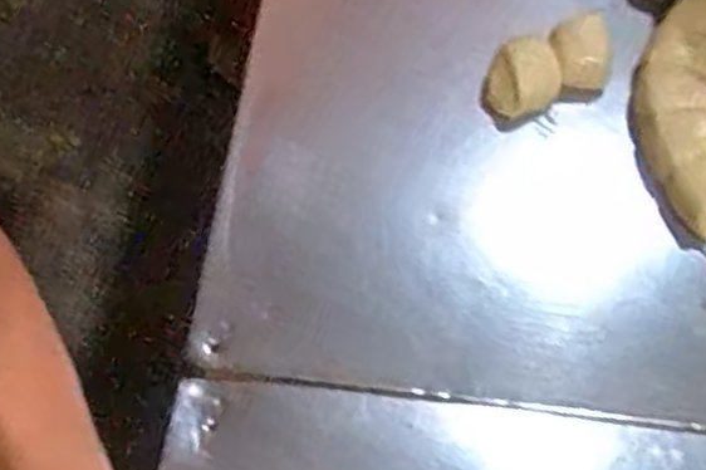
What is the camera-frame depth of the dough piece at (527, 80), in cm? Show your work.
Edge pixels: (522, 36), (522, 123)
Actual size parallel to the image plane ~ 6.6 cm
Size in pixels = 123 - 36 = 87 px
Focal length ~ 830 px
Distance from the camera = focal length * actual size / size in pixels = 830 * 6.6 / 87 = 63.0 cm
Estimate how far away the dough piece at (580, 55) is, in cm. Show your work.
Edge pixels: (580, 13), (580, 98)
Actual size parallel to the image plane ~ 6.5 cm
Size in pixels = 98 - 13 = 85 px
Distance from the camera = focal length * actual size / size in pixels = 830 * 6.5 / 85 = 63.5 cm
